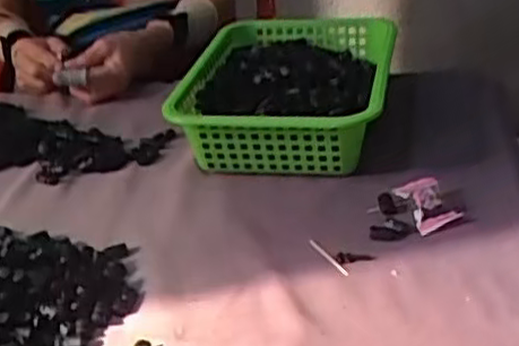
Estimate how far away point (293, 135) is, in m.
0.808
